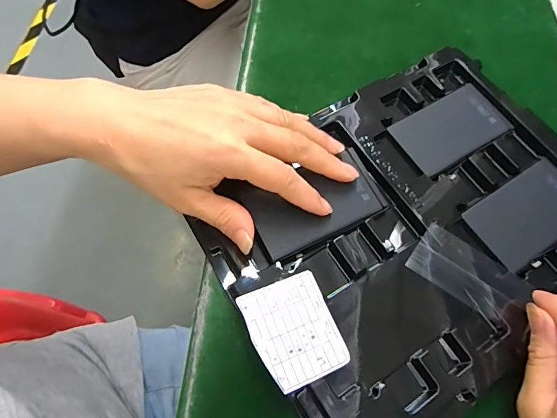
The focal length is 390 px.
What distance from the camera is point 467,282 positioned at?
250mm

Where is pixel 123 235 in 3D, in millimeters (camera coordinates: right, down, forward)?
(-410, 70, 1056)

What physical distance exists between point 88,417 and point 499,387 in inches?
11.96

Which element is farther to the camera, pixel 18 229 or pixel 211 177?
pixel 18 229

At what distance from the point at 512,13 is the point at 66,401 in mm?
540

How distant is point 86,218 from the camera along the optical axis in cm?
106.2

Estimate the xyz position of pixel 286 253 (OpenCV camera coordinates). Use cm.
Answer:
(0.6, 2.9, 25.5)

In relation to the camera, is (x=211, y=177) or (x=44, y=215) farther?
(x=44, y=215)

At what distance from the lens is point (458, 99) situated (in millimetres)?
319

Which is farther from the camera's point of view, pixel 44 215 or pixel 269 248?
pixel 44 215

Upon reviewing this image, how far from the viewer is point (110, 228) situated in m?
1.059

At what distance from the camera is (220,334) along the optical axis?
9.55 inches

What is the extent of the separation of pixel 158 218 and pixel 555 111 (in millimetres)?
945

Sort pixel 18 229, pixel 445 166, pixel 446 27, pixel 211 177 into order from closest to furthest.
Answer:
pixel 211 177 < pixel 445 166 < pixel 446 27 < pixel 18 229

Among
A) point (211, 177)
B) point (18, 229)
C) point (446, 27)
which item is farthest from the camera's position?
point (18, 229)

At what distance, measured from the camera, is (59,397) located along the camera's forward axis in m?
0.325

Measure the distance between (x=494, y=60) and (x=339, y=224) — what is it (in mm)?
234

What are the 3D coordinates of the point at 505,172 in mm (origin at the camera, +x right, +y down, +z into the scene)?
(177, -28, 295)

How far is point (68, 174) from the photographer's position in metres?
1.081

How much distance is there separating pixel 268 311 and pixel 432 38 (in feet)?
0.976

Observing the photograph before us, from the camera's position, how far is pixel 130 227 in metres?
1.063

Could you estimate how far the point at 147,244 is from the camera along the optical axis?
104.9 centimetres

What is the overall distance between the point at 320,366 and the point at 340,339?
0.75 inches
